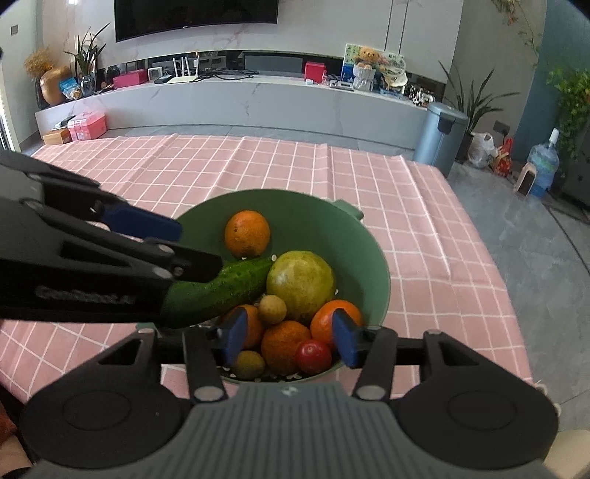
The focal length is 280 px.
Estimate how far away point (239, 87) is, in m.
1.445
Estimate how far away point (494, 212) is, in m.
1.218
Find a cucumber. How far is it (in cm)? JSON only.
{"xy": [189, 303], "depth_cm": 17.6}
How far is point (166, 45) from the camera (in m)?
1.417
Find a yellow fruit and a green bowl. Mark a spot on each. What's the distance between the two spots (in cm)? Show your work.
Yellow fruit: pixel (271, 308), depth: about 21.1 cm
Green bowl: pixel (304, 221), depth: about 28.3 cm
Offset across the image: about 7.9 cm
Depth offset = 28.3 - 21.1 = 7.2 cm
Straight-line distance = sqrt(offset across the image^2 + depth offset^2) = sqrt(7.9^2 + 7.2^2) = 10.7 cm
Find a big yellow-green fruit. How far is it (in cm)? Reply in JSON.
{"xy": [299, 276], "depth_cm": 22.6}
